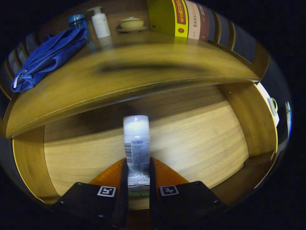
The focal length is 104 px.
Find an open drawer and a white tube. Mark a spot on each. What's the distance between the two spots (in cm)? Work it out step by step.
Open drawer: at (187, 134), depth: about 14.5 cm
White tube: at (136, 143), depth: about 10.7 cm
Gap in the image plane: about 7.6 cm
Depth gap = 14.5 - 10.7 = 3.8 cm
Total distance = sqrt(gap in the image plane^2 + depth gap^2) = sqrt(7.6^2 + 3.8^2) = 8.5 cm
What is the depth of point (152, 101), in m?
0.168
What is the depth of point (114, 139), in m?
0.150
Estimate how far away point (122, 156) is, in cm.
14.1
